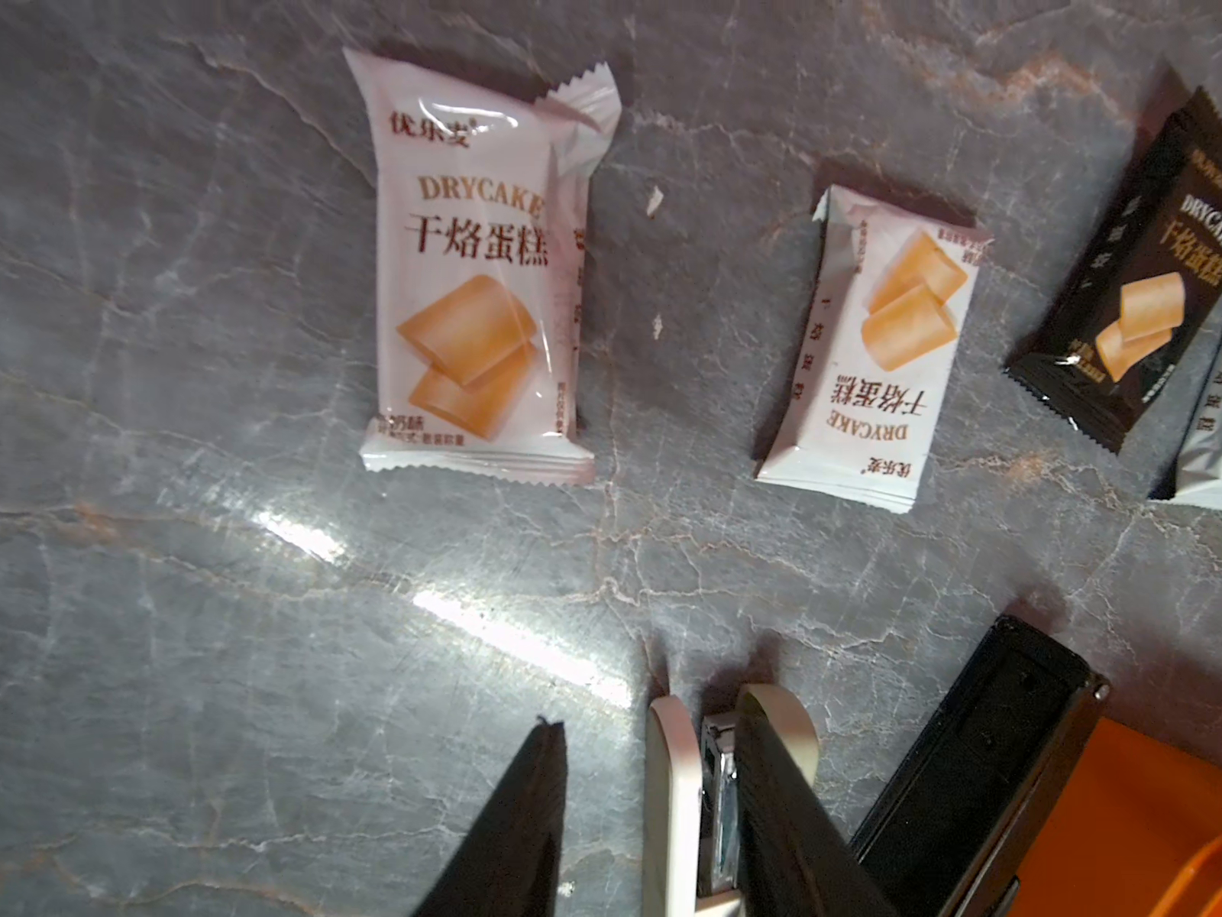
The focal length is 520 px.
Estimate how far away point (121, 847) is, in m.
0.140
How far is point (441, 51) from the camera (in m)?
0.113
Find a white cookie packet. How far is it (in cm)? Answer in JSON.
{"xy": [1218, 472], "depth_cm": 18.5}
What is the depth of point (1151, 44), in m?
0.151
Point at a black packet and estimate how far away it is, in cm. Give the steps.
Pixel: (1183, 221)
Edges: (1097, 231), (1213, 305)
Size in pixels = √((1213 - 1097)² + (305 - 231)²) = 138 px
True size ≈ 4.3 cm
Distance = focal length · true size / size in pixels = 520 · 4.3 / 138 = 16.2 cm
